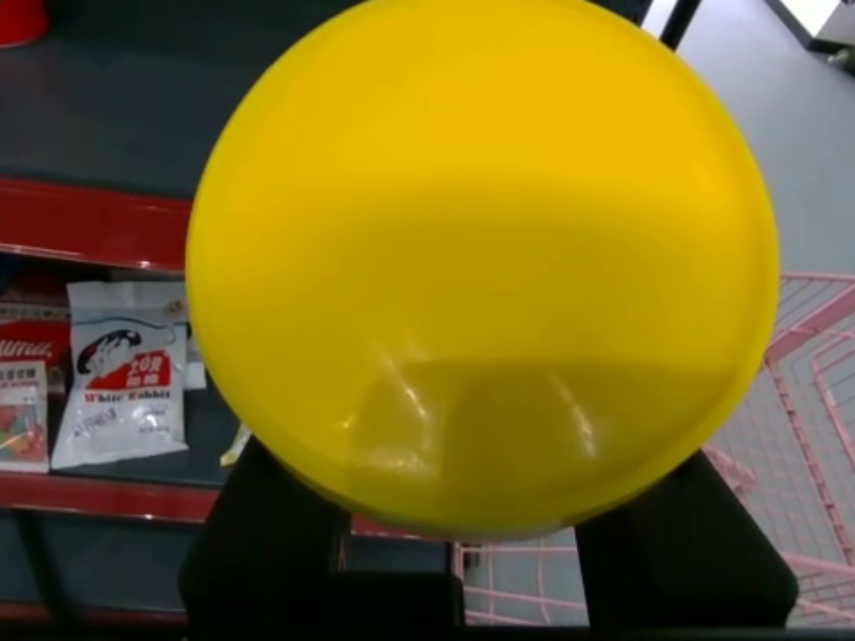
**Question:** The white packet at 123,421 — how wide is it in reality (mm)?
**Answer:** About 119 millimeters

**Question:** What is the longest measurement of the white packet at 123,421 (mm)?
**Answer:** About 212 millimeters

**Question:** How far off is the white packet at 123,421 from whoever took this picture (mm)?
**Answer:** About 646 millimeters

